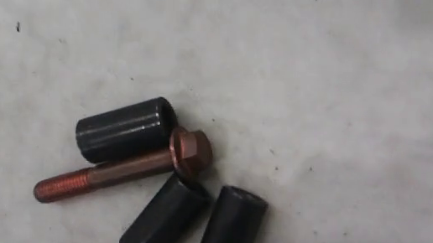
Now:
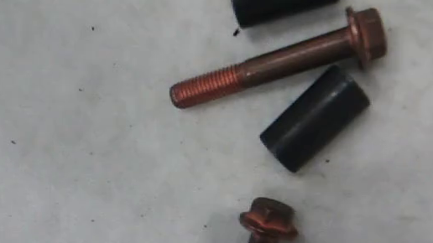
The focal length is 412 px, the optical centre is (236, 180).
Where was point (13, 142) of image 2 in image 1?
out of view
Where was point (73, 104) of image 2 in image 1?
out of view
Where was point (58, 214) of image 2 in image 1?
out of view
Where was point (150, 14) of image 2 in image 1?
[18, 117]
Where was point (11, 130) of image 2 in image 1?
out of view
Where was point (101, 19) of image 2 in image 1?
out of view
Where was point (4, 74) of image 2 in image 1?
out of view
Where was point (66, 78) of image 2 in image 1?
out of view
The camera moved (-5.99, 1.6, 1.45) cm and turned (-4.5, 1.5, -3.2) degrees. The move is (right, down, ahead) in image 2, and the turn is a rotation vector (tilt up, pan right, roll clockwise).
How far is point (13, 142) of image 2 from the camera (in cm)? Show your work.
In image 1: out of view, so can't triangulate
Depth ~ 16.4 cm
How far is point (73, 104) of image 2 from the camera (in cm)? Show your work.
In image 1: out of view, so can't triangulate
Depth ~ 15.7 cm
